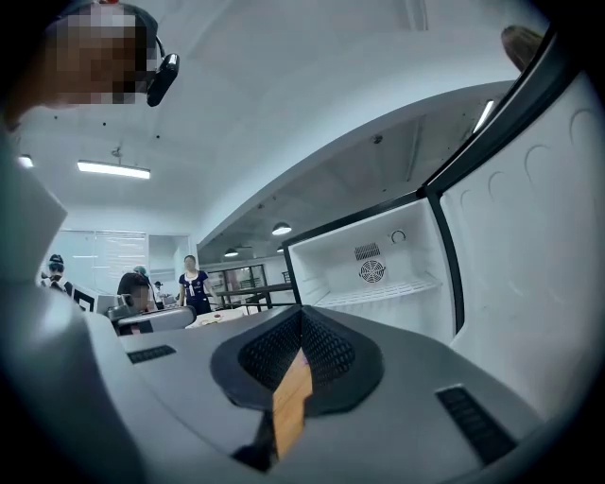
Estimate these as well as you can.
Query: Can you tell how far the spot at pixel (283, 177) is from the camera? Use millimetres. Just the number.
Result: 1507
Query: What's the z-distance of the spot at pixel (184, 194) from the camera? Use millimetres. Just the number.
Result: 2681
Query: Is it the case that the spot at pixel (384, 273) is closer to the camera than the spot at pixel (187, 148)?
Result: Yes
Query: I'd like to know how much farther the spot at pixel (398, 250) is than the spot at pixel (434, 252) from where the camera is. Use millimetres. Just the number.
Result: 178
